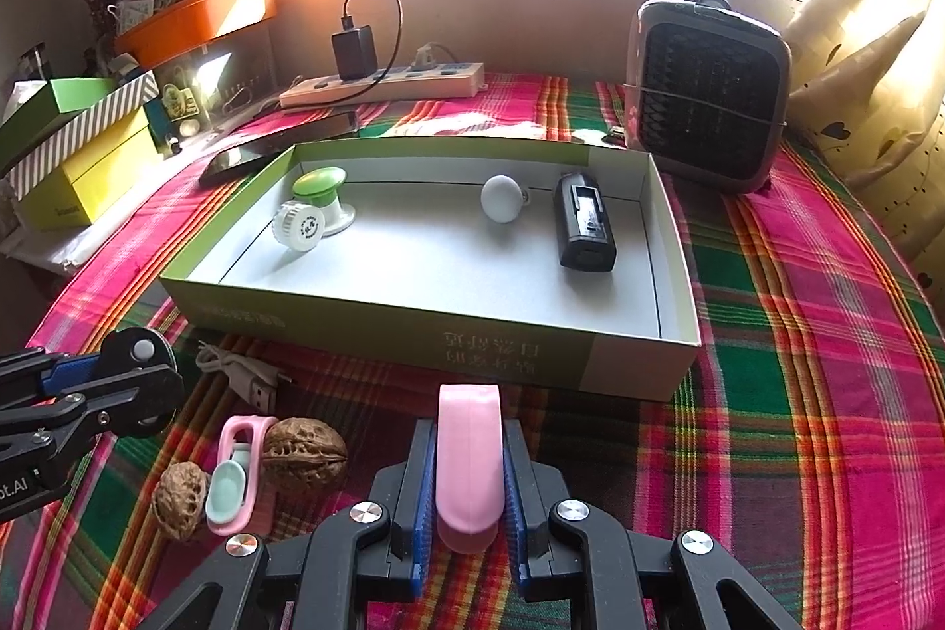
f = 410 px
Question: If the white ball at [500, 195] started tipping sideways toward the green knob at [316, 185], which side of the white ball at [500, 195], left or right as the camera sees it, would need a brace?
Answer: left

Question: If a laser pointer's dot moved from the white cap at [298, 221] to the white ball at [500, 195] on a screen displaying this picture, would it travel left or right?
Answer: right

